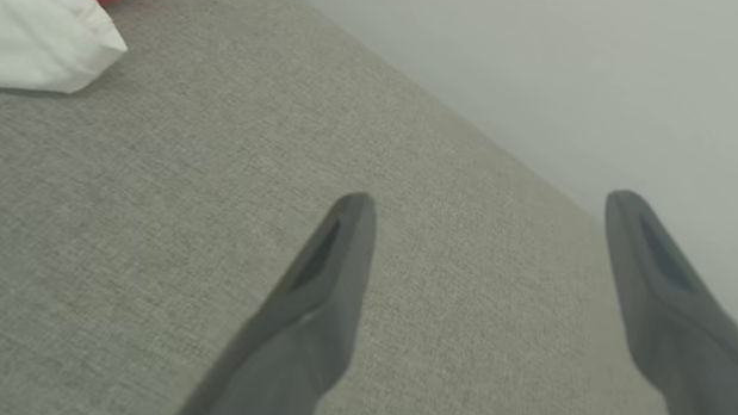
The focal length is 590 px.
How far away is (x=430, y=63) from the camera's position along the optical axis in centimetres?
62.8

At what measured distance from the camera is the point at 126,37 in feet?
1.033

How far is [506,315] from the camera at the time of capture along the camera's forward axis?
322 mm

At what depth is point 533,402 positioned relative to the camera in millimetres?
291

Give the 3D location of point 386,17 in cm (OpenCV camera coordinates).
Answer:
(1.8, -20.1, 61.5)

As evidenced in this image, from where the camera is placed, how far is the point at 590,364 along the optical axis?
33.2 centimetres

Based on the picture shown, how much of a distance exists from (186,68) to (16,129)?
0.089 metres

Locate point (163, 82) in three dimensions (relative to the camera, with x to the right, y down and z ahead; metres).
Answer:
(-0.097, -0.061, 0.306)

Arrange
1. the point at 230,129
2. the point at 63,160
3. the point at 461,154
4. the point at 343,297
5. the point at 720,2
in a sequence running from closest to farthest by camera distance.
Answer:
1. the point at 343,297
2. the point at 63,160
3. the point at 230,129
4. the point at 461,154
5. the point at 720,2

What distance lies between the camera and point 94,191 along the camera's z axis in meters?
0.252

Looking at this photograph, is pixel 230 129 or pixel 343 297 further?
pixel 230 129

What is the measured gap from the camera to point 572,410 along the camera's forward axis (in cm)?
30.0

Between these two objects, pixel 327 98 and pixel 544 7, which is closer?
pixel 327 98

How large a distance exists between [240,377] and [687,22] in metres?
0.582

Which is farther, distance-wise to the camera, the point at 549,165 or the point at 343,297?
the point at 549,165

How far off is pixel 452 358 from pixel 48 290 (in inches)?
6.42

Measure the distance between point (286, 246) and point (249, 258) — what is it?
19 millimetres

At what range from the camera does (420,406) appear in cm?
25.8

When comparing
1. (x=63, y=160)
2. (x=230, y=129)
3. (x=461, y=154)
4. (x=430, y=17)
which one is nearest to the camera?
(x=63, y=160)

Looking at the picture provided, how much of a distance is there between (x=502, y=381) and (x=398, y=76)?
0.819 feet

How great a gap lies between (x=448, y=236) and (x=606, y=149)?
0.362 m

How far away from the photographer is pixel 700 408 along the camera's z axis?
6.3 cm

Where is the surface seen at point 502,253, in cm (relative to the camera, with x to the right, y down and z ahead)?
(8.2, 2.9, 35.8)
